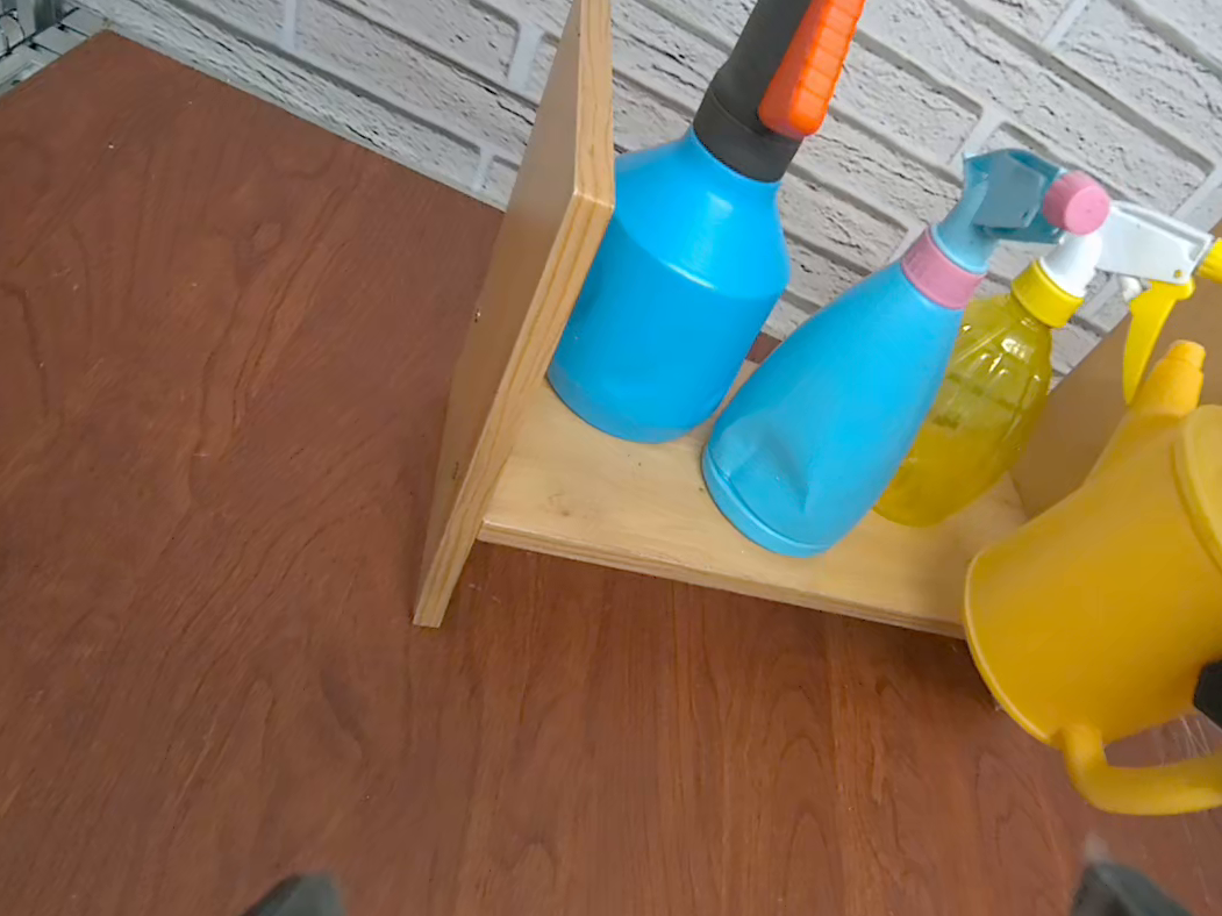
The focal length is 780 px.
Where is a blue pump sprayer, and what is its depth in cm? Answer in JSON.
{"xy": [820, 424], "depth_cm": 33.3}
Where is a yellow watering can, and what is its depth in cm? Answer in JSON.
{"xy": [1200, 556], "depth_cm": 26.6}
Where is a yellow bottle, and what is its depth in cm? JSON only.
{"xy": [991, 400], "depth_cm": 37.9}
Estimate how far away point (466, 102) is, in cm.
56.2
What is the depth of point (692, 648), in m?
0.417
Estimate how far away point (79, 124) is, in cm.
44.3
